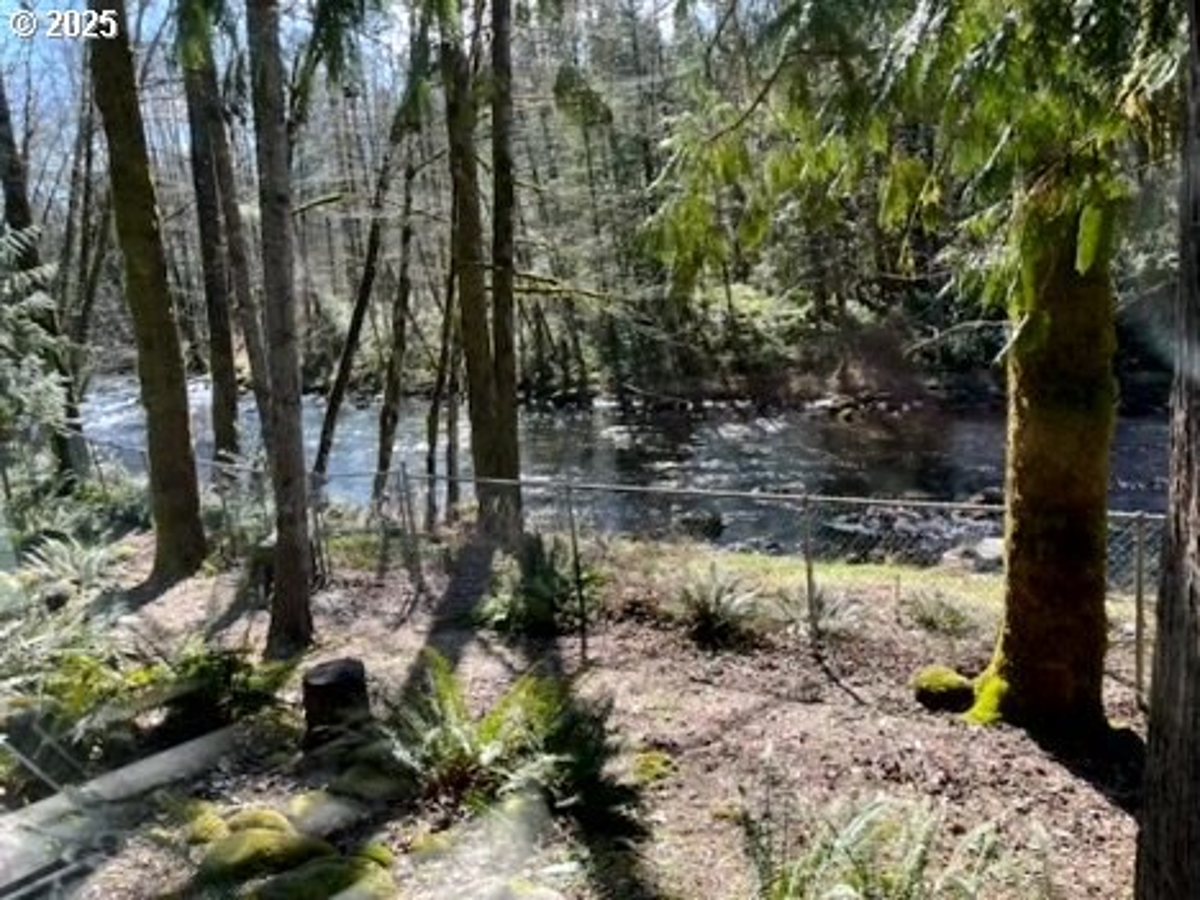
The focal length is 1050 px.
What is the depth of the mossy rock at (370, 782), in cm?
453.1
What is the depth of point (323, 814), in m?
4.332
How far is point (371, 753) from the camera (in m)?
4.742
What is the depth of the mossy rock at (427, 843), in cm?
395.9
